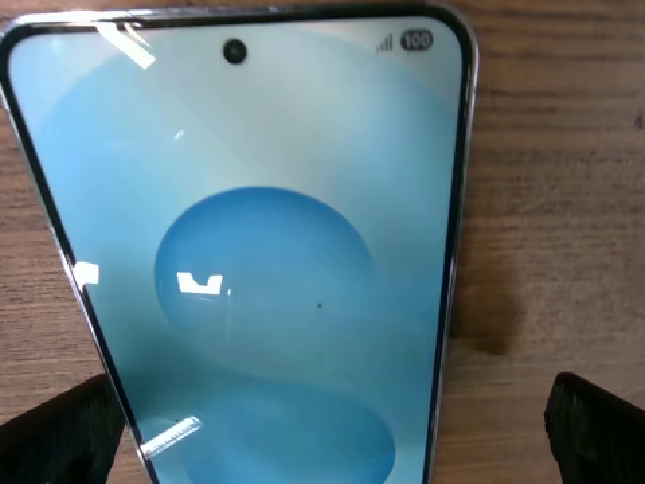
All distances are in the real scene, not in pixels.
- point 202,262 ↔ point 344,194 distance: 0.031 m
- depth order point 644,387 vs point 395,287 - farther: point 644,387
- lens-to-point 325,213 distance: 0.082 m
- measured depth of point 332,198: 0.081 m
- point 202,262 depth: 0.086 m
